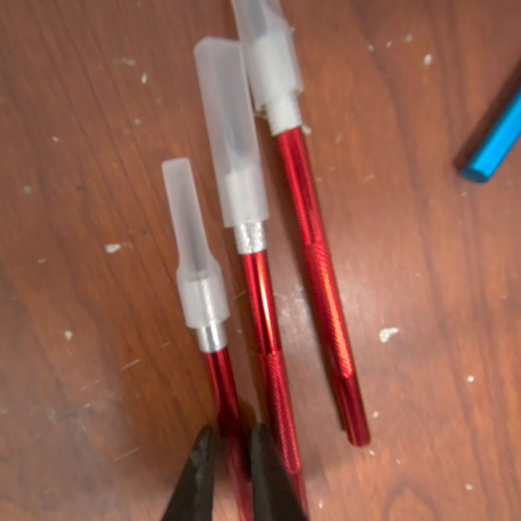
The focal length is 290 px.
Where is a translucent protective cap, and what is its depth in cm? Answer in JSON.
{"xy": [220, 64], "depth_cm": 7.9}
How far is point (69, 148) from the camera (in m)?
0.08
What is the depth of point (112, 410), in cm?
9.4
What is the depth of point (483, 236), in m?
0.10
